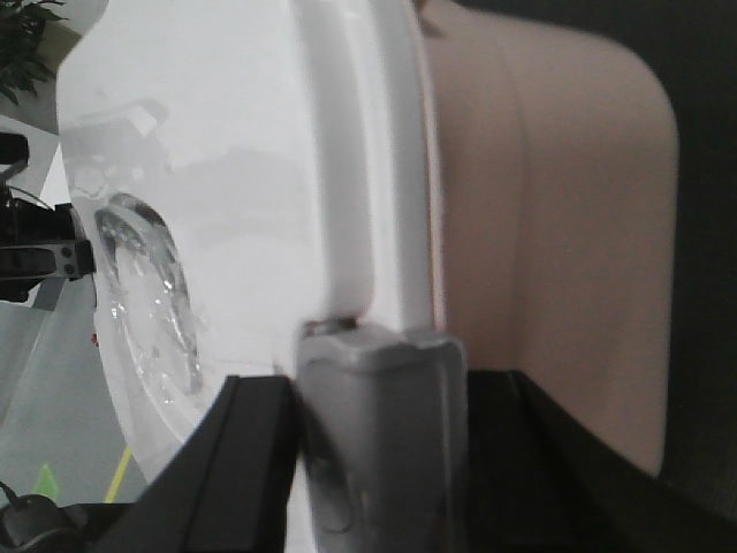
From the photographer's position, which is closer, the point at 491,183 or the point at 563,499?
the point at 563,499

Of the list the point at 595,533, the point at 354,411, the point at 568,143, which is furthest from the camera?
the point at 568,143

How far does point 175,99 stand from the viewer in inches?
5.65

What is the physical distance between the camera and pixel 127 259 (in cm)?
23.5

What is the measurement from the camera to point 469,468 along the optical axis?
0.09 meters

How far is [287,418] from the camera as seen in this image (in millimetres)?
98

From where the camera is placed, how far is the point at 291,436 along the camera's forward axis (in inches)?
3.93

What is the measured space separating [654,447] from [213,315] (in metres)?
0.14

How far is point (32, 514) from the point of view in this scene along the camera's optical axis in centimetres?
52.5

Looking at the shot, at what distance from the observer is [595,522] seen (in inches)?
2.75

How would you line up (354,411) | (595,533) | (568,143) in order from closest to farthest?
1. (595,533)
2. (354,411)
3. (568,143)

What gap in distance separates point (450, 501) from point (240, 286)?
0.07 metres

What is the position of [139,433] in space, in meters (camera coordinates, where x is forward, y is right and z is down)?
(0.270, -0.108, 0.083)

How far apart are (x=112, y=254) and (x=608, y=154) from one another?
0.21 metres

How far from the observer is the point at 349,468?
9.7 centimetres

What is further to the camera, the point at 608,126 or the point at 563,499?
the point at 608,126

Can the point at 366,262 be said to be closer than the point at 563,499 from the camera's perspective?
No

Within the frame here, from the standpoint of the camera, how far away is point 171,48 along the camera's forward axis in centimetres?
14.1

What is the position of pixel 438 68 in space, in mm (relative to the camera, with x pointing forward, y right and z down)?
(97, 12, -32)

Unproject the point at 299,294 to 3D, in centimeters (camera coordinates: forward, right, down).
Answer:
(10.8, -1.3, 0.7)

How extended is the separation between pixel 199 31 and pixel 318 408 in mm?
85

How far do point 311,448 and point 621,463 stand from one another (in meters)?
0.05

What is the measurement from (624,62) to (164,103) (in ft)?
0.38
